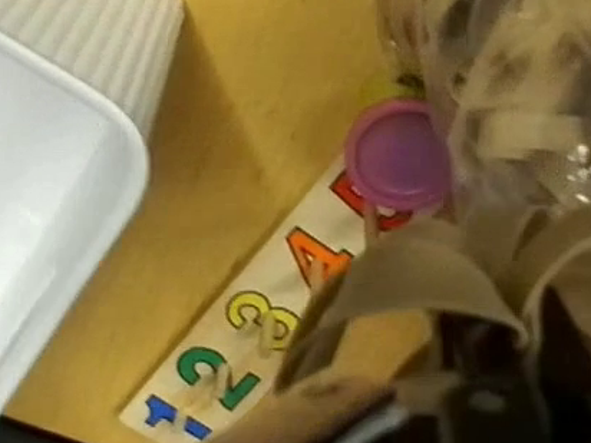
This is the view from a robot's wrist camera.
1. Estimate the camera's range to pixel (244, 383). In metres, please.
That's 0.559 m.
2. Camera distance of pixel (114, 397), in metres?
Depth: 0.579 m.
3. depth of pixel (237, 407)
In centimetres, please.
56.6 cm or so.
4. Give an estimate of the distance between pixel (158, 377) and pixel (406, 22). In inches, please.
They're about 10.0 in apart.
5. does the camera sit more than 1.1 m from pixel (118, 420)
nope
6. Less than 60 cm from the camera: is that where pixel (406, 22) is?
yep
